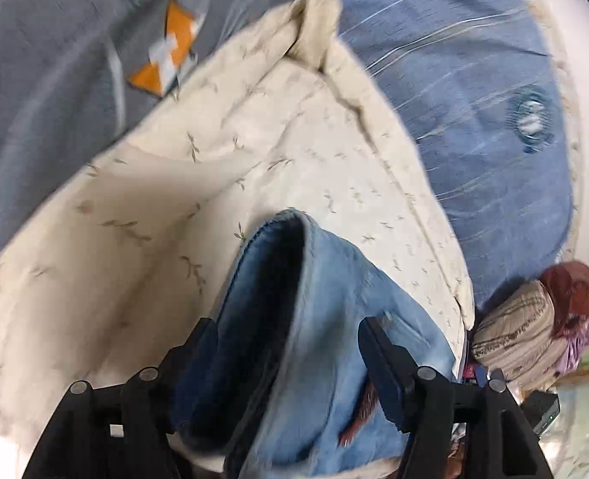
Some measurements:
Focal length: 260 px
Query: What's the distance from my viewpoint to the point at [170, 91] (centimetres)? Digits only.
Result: 13.8
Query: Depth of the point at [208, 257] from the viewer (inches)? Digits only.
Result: 5.9
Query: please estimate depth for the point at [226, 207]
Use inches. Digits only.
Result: 6.5
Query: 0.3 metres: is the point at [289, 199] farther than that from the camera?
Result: No.
